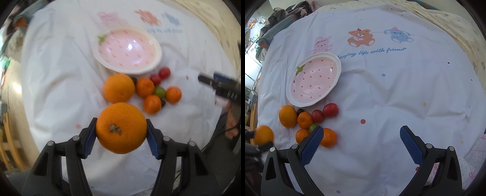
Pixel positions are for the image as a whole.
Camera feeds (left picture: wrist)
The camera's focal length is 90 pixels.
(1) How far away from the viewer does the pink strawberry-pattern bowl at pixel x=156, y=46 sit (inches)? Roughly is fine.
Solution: about 12 inches
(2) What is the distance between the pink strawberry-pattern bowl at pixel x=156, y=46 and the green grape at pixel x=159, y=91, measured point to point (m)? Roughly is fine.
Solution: about 0.18 metres
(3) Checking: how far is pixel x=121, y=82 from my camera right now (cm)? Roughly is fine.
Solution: about 23 centimetres
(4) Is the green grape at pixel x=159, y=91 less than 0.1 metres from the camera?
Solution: no
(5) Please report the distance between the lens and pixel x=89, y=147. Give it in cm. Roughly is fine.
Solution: about 7 centimetres
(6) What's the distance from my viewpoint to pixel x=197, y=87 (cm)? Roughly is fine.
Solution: about 27 centimetres
